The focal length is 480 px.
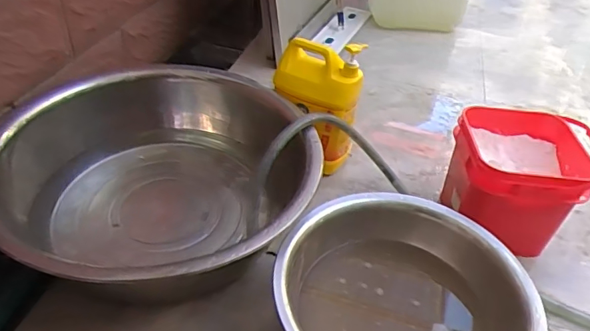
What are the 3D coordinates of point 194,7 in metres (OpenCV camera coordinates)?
(-0.312, -0.489, 1.487)

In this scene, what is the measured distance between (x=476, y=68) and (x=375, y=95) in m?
0.459

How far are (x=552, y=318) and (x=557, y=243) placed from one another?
0.705 feet

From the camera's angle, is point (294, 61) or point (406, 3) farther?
point (406, 3)

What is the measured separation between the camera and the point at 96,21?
110.5 centimetres

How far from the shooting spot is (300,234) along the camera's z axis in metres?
0.816

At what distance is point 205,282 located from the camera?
87.4 centimetres

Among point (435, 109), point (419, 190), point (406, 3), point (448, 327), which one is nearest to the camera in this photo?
point (448, 327)

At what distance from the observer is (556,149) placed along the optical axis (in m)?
1.004

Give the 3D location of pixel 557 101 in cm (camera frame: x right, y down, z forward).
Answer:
(82.5, -20.2, 151.3)

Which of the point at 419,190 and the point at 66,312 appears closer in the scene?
the point at 66,312

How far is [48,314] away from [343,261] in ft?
1.693

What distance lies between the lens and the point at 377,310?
0.792 metres

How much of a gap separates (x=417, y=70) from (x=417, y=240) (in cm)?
94.3

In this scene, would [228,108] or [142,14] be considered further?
[142,14]

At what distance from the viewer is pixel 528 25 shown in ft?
6.824

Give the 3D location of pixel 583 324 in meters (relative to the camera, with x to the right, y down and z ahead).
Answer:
(0.530, 0.292, 0.884)

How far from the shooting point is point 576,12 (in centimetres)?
221.9

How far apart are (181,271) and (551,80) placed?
4.786ft

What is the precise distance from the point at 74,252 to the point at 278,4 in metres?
0.886

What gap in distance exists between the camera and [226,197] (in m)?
1.067

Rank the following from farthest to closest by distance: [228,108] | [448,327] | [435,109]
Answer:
[435,109] > [228,108] > [448,327]

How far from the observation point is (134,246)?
0.917m
